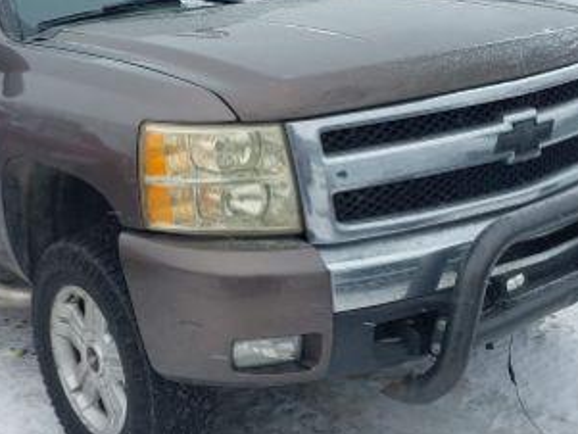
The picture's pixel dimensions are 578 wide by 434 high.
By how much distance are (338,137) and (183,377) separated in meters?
0.80

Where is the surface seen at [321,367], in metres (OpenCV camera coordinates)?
(0.08, 0.41, 2.63)

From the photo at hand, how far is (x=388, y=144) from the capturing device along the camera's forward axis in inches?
104

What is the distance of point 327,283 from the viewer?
8.36ft

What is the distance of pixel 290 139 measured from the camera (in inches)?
100

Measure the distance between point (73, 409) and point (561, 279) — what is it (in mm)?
1654

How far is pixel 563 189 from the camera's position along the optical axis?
308cm

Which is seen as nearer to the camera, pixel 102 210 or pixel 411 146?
pixel 411 146

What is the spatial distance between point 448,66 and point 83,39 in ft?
4.02

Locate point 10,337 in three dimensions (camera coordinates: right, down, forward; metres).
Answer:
(-1.33, 0.58, 4.49)

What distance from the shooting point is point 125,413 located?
119 inches

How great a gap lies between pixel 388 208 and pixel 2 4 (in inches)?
68.4

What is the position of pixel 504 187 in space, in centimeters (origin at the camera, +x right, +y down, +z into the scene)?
(63, -9, 290)

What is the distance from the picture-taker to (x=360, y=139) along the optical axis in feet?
8.62

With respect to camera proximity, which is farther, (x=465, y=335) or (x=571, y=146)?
(x=571, y=146)

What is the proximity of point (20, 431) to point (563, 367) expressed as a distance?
213 cm

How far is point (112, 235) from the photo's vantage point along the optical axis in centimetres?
302

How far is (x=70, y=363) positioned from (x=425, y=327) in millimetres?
1257

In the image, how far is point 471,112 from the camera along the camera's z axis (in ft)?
9.13

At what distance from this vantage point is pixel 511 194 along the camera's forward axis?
9.49 ft
